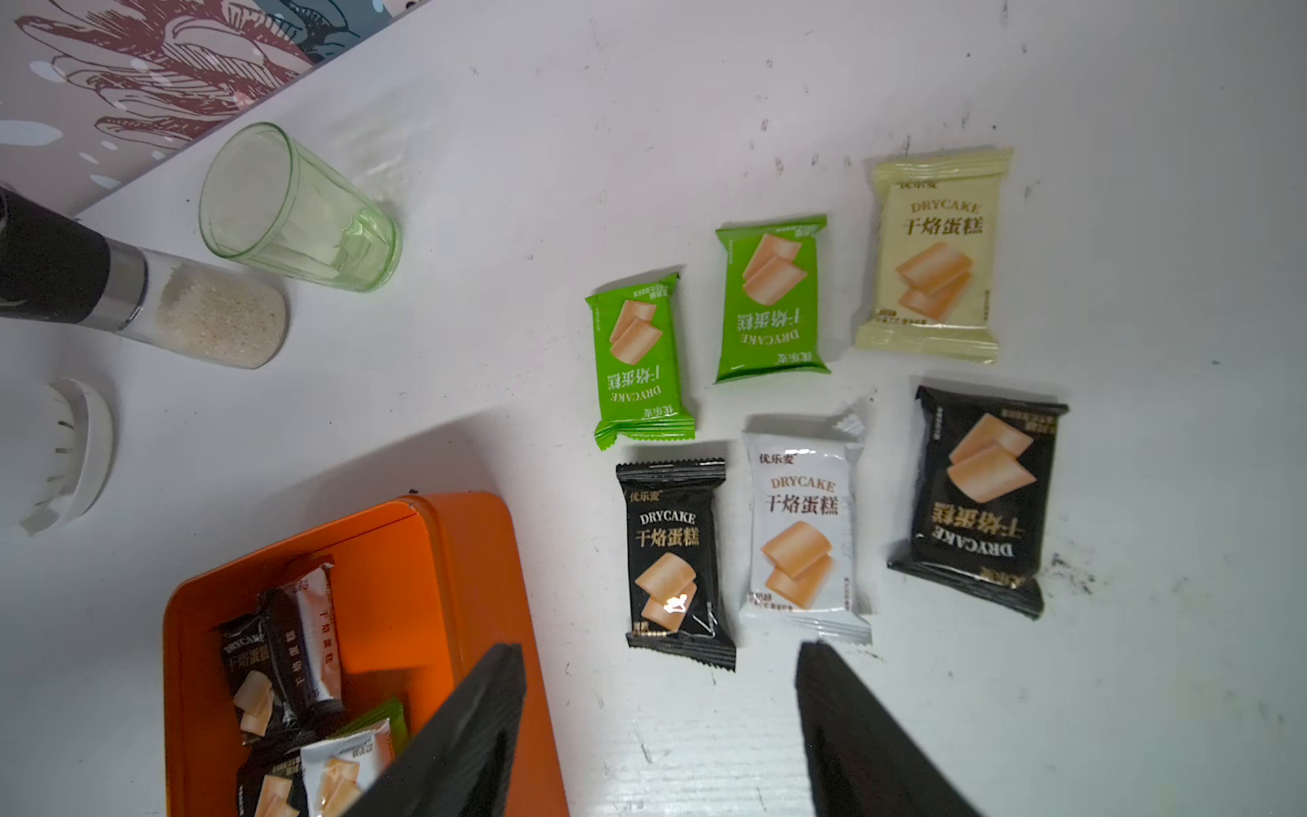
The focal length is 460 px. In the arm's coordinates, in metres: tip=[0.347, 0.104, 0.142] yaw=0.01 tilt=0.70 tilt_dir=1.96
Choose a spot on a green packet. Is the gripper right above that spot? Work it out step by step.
Green packet: pixel (640, 359)
Going straight down, the gripper lands at: (738, 569)
Gap right in the image ≈ -0.046 m
Gap up in the image ≈ 0.095 m
Image right, in the arm's axes = (cos(yaw), sin(yaw)) = (cos(0.01), sin(0.01)) = (1.000, 0.010)
Image up, in the arm's axes = (-sin(yaw), cos(yaw)) = (-0.010, 1.000)
Move = gap right × image right + gap up × image up = -0.046 × (1.000, 0.010) + 0.095 × (-0.010, 1.000) = (-0.047, 0.095) m
Goal = tip + move = (0.347, 0.104) + (-0.047, 0.095) = (0.300, 0.199) m
Length of the move = √((-0.047)² + 0.095²) = 0.106 m
Lined up (within 0.02 m)? 0.106 ≥ 0.02, so no
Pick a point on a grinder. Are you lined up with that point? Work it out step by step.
Grinder: pixel (141, 298)
Going straight down, the gripper lands at: (738, 569)
Gap right in the image ≈ -0.330 m
Gap up in the image ≈ 0.132 m
Image right, in the arm's axes = (cos(yaw), sin(yaw)) = (cos(0.01), sin(0.01)) = (1.000, 0.010)
Image up, in the arm's axes = (-sin(yaw), cos(yaw)) = (-0.010, 1.000)
Move = gap right × image right + gap up × image up = -0.330 × (1.000, 0.010) + 0.132 × (-0.010, 1.000) = (-0.331, 0.129) m
Goal = tip + move = (0.347, 0.104) + (-0.331, 0.129) = (0.016, 0.233) m
Length of the move = √((-0.331)² + 0.129²) = 0.355 m
Lined up (within 0.02 m)? 0.355 ≥ 0.02, so no
